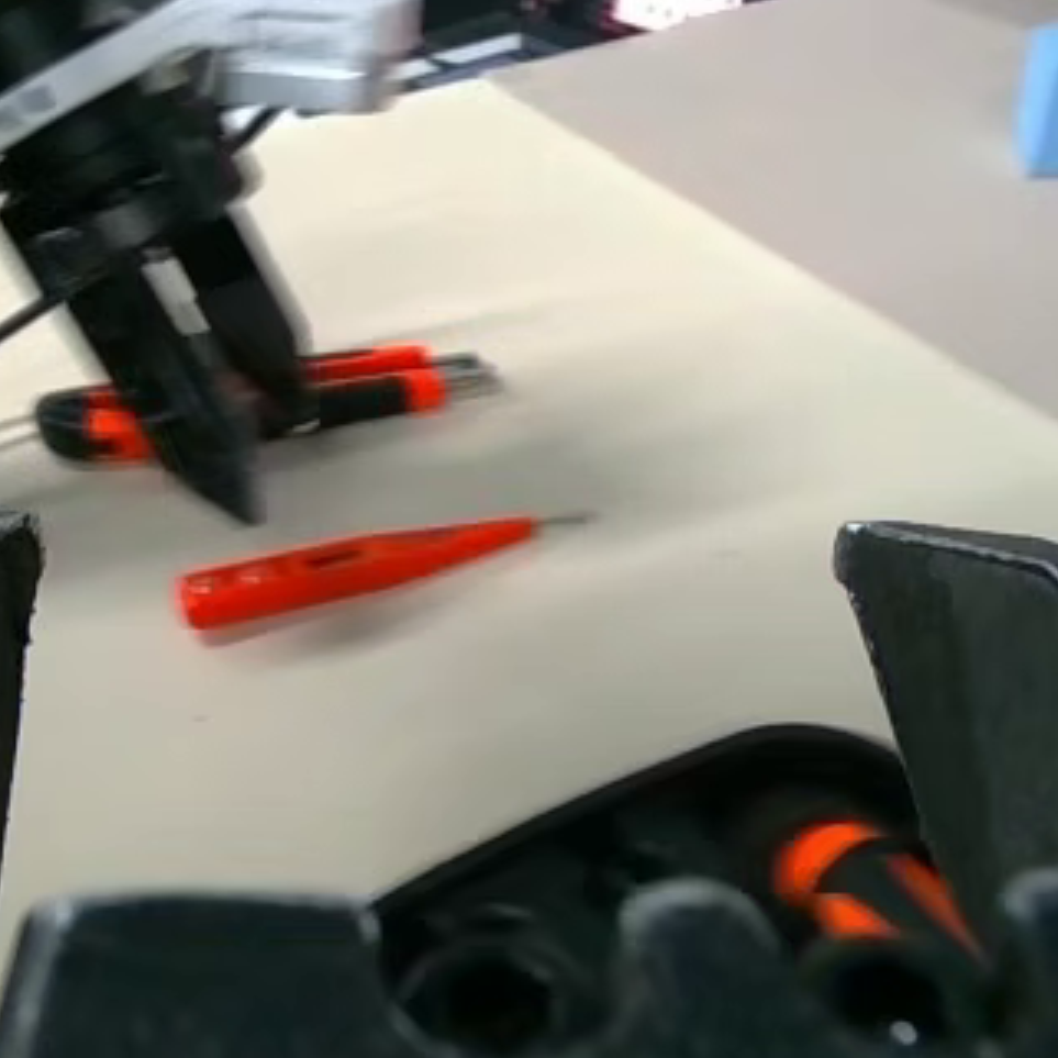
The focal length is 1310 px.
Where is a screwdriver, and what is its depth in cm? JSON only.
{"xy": [341, 571], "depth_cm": 34.7}
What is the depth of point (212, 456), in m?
0.328
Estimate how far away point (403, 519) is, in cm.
37.7
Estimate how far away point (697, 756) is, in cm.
26.3
